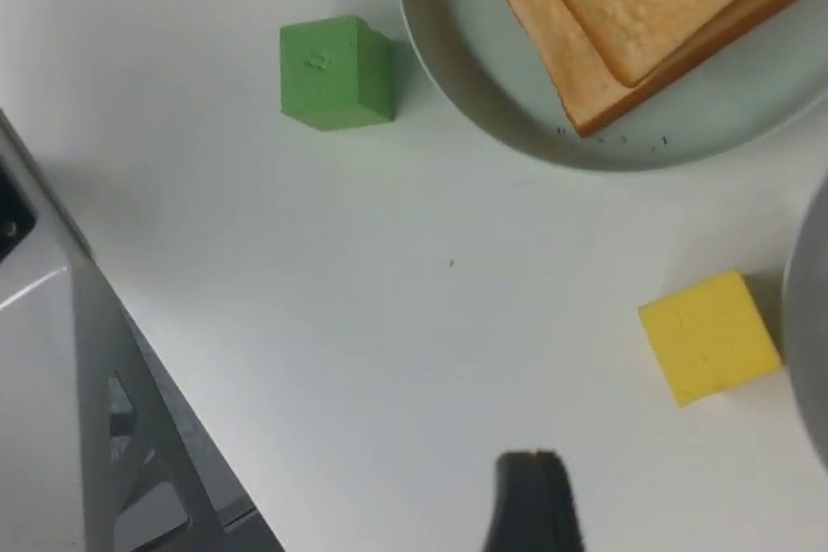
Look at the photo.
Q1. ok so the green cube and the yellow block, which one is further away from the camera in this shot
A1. Between the green cube and the yellow block, the greater distance from the camera belongs to the green cube.

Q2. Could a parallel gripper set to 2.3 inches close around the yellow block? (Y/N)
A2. Y

